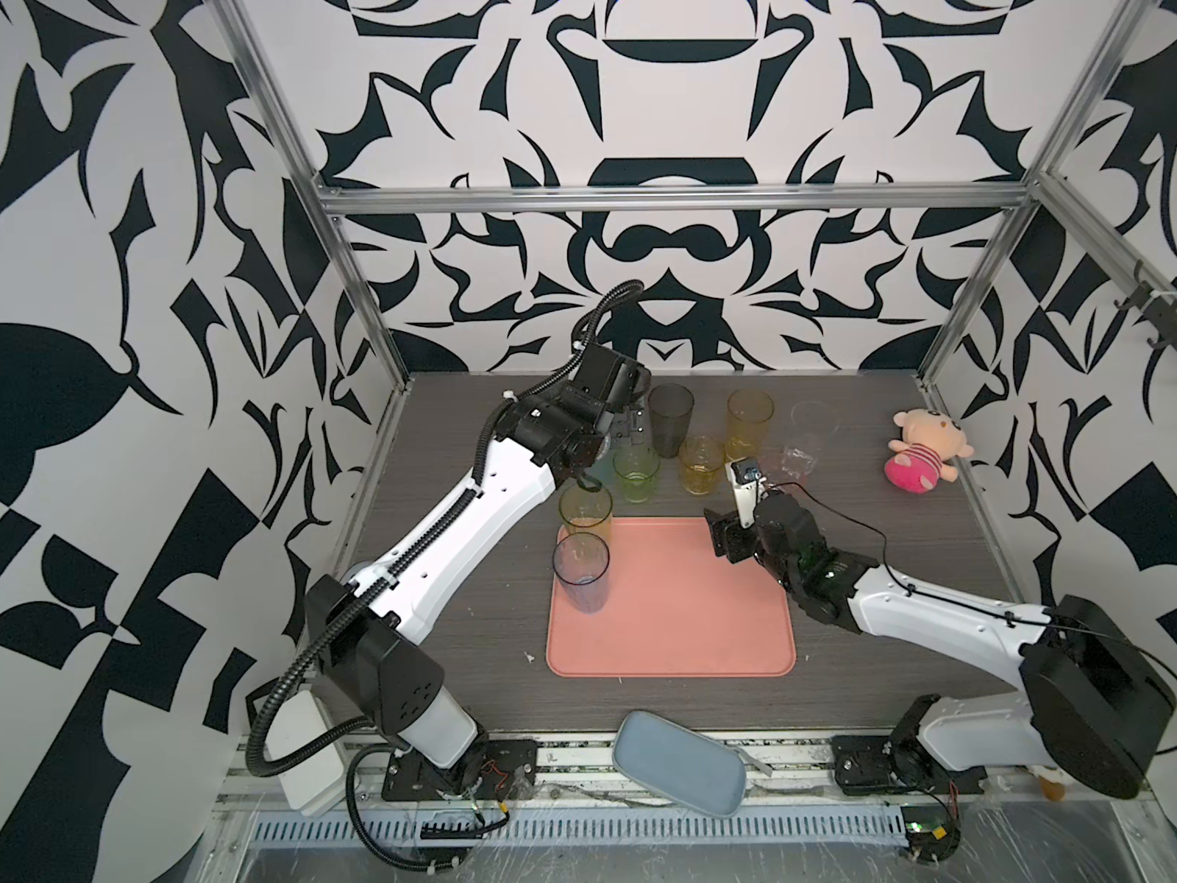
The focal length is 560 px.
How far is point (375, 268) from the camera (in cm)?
108.3
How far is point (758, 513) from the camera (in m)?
0.673
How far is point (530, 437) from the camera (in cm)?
52.4
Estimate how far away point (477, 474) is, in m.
0.485
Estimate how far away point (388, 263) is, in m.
1.069
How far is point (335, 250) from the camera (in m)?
1.024
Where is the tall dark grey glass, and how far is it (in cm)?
(673, 403), 101.5 cm
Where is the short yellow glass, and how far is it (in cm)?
(699, 457), 104.6 cm
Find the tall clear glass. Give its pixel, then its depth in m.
(811, 422), 0.981 m
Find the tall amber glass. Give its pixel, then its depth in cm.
(749, 409), 100.2 cm
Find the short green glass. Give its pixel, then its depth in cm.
(636, 472), 106.1 cm
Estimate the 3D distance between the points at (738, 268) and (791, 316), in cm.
18.1
